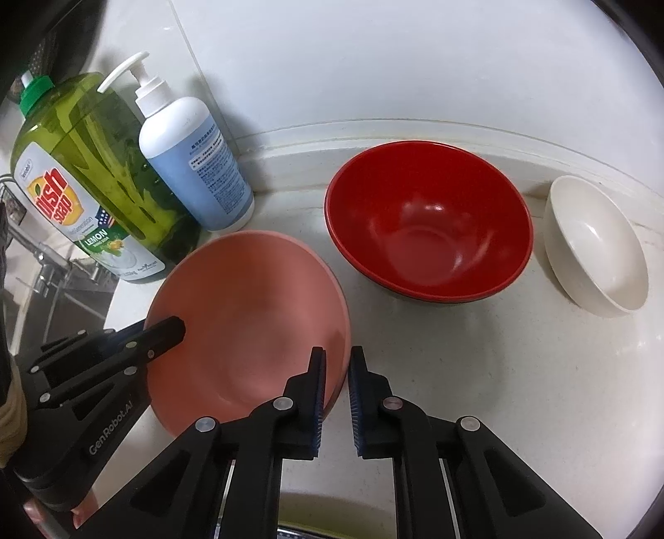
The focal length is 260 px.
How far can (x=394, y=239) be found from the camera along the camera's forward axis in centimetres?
17.5

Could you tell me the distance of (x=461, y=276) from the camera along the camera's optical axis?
155 millimetres

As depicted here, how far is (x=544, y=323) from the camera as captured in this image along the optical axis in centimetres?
14.2

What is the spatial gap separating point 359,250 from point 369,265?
1.1 cm

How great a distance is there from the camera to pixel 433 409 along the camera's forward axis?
13.4cm

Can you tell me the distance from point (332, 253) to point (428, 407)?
0.424ft

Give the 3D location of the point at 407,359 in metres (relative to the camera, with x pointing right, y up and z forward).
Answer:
(0.045, -0.046, 0.151)

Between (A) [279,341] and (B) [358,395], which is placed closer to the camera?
(B) [358,395]

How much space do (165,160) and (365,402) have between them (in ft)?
0.609

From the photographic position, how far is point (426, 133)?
0.579 ft

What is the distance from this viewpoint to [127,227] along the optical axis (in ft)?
0.474

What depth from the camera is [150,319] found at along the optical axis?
129 millimetres

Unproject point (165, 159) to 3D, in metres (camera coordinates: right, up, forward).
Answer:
(-0.117, 0.086, 0.131)

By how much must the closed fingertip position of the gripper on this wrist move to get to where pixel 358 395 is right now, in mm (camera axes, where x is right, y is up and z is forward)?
(7, -1, -48)

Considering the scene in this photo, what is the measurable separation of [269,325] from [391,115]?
0.184m

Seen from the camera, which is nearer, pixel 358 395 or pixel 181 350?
pixel 358 395

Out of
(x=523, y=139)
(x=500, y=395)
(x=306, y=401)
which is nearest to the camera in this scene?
(x=306, y=401)

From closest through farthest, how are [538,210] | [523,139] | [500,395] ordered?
[500,395] → [523,139] → [538,210]

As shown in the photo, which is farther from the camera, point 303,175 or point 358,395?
point 303,175

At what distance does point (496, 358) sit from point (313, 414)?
0.430 ft

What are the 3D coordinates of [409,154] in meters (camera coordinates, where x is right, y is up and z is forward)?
(0.050, 0.090, 0.153)

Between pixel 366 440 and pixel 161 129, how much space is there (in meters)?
0.199

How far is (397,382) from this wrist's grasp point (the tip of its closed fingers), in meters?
0.046

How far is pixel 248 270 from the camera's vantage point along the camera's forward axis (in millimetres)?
153

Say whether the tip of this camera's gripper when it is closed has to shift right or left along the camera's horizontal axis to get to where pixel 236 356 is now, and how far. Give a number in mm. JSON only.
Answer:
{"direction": "left", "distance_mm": 66}

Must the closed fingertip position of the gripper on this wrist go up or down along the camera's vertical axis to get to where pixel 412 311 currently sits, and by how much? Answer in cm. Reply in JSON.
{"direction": "up", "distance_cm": 1.9}

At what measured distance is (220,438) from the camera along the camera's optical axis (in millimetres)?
61
